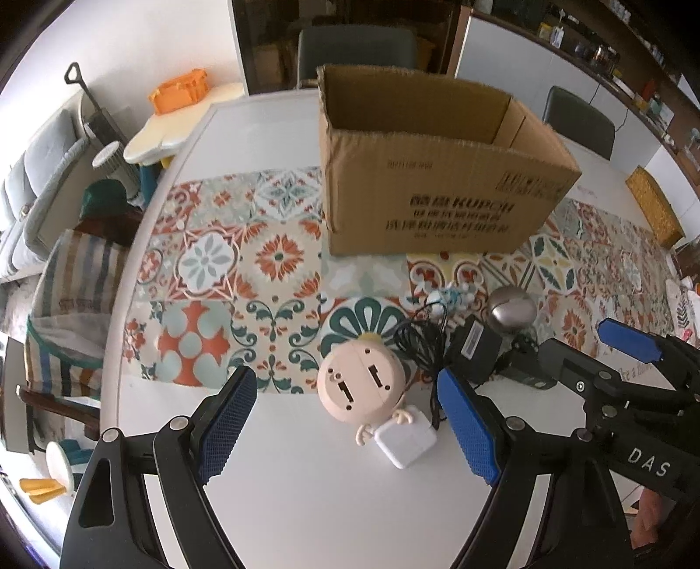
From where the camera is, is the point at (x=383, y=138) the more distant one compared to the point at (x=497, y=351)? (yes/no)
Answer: no
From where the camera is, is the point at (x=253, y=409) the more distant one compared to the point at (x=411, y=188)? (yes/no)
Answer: yes
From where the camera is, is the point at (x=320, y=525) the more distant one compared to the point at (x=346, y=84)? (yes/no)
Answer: no
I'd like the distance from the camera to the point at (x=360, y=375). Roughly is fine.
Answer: 201 mm
